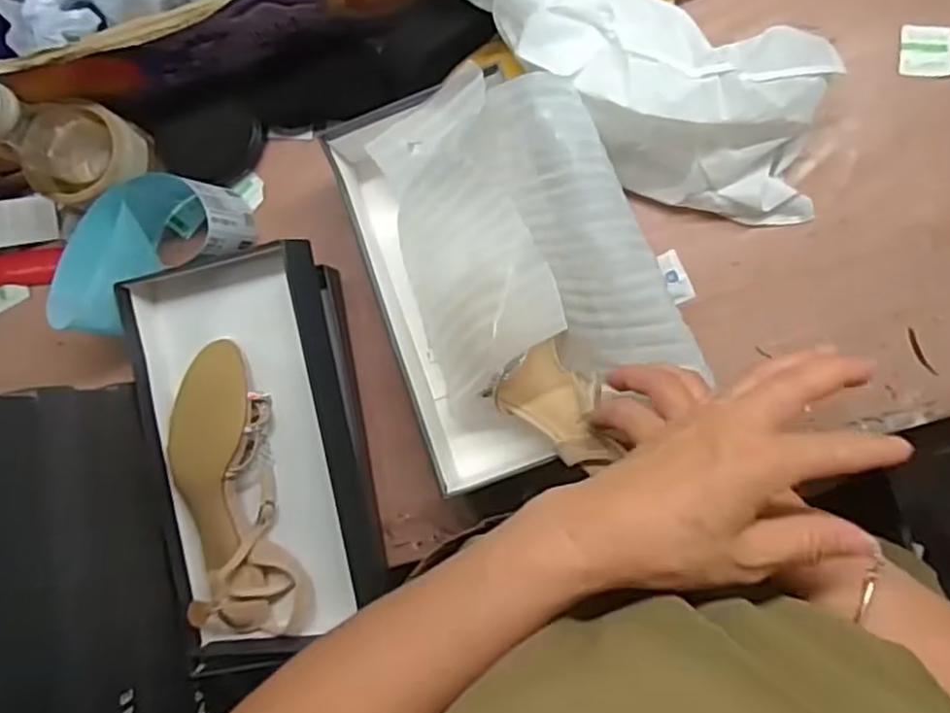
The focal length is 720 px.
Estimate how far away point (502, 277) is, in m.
0.489
